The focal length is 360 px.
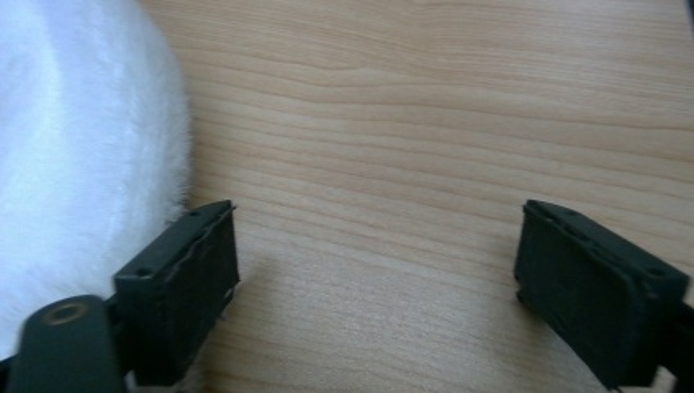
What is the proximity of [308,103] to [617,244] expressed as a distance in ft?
0.354

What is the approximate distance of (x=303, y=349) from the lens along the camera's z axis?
0.313 feet

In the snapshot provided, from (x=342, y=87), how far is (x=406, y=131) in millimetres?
33

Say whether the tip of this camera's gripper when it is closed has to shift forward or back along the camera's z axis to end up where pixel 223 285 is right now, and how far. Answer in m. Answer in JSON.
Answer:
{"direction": "back", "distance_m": 0.031}

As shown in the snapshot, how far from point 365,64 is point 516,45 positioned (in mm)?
64

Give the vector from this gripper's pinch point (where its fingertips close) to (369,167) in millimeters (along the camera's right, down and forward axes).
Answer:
(-1, -16, 10)

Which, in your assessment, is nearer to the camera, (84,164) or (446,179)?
(84,164)

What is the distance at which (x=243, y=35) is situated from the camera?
160 mm

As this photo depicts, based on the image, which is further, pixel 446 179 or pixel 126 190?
pixel 446 179

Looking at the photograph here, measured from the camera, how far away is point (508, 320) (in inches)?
3.80

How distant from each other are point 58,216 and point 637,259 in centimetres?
12.3

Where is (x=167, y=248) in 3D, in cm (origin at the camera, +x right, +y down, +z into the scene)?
(-3.4, 1.0, 6.7)

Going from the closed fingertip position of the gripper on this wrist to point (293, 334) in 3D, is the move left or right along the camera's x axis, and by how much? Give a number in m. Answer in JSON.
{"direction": "left", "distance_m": 0.023}

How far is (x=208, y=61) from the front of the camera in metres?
0.153

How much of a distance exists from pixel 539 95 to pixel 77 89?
0.160 meters

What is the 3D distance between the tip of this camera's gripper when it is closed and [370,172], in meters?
0.017

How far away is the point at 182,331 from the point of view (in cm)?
6.4

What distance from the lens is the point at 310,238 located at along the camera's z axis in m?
0.111

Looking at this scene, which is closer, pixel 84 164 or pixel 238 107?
pixel 84 164

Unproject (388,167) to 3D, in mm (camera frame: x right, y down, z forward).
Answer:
(14, -10, 122)

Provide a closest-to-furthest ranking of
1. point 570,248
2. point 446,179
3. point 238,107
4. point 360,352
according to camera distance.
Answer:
1. point 570,248
2. point 360,352
3. point 446,179
4. point 238,107

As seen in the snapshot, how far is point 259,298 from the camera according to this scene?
10.3 cm

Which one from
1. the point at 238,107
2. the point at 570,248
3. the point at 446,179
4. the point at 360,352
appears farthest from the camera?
the point at 238,107

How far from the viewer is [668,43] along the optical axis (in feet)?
0.472

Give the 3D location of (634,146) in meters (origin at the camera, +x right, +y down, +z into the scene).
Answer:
(0.099, -0.017, 0.121)

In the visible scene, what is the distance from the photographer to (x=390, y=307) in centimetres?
10.0

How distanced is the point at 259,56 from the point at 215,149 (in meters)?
0.050
